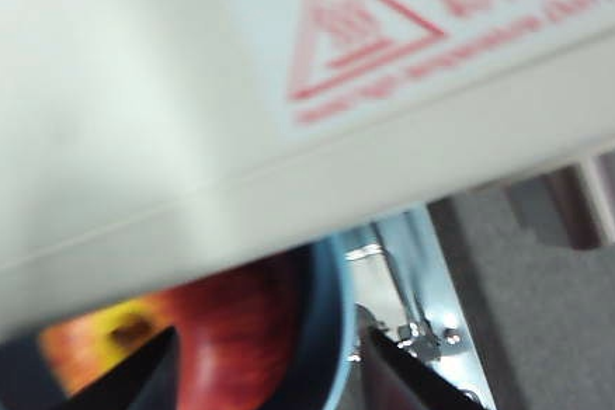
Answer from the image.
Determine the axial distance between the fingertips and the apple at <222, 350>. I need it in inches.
About 1.0 in.

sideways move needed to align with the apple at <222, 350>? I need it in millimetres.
13 mm to the left.

